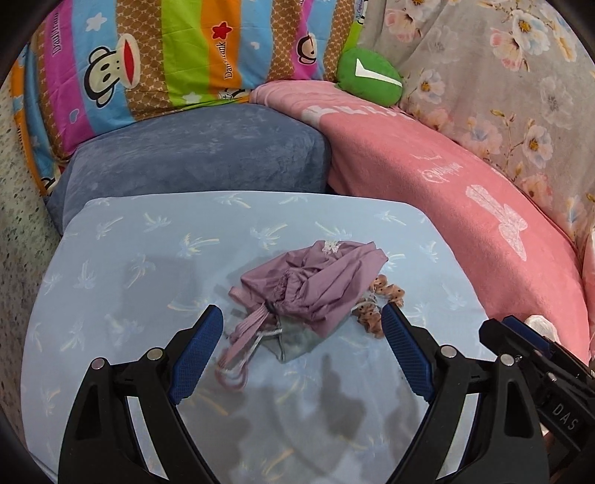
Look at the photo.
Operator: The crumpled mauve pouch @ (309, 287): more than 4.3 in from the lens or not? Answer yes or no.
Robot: yes
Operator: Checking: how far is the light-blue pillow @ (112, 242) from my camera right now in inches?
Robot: 9.2 in
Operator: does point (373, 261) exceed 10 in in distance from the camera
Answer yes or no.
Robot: no
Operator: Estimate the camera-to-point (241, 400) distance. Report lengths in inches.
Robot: 6.1 in
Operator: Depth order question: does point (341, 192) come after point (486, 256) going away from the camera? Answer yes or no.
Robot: yes
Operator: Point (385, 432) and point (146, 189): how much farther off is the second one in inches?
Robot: 7.8 in
